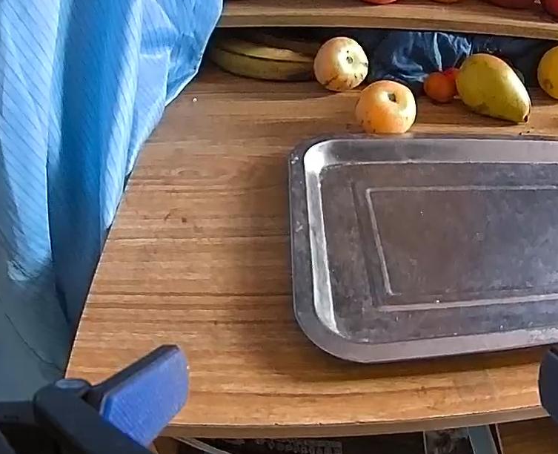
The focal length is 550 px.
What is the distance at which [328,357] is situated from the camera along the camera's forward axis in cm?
26.7

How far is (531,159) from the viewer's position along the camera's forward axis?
1.291ft

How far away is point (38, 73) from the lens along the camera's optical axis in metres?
0.290

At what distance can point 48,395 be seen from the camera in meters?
0.091

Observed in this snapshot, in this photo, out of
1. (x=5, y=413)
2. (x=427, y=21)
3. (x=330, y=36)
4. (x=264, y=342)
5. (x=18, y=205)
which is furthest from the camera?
(x=330, y=36)

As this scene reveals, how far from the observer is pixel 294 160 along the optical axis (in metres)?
0.376

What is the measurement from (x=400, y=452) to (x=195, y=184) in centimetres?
23.2

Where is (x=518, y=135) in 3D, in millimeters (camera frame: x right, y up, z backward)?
(201, 78, -429)

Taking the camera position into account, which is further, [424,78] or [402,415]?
[424,78]

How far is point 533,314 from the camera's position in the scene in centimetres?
28.1

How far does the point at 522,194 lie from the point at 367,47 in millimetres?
214

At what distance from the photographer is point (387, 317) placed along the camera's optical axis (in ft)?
0.937

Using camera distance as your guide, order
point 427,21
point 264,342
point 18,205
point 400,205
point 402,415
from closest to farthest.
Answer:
1. point 402,415
2. point 264,342
3. point 18,205
4. point 400,205
5. point 427,21

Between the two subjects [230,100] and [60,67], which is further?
[230,100]

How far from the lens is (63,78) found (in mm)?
346

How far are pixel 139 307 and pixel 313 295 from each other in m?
0.096

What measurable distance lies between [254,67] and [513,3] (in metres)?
0.267

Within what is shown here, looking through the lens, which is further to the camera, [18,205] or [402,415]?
[18,205]

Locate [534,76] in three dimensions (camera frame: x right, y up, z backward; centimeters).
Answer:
(25.2, 15.1, -49.2)

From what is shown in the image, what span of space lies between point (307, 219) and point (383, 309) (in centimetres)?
7.3

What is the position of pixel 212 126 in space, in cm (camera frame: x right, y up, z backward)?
(-5.5, 8.1, -44.1)

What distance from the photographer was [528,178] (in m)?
0.377

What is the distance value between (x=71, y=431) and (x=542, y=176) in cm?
38.7
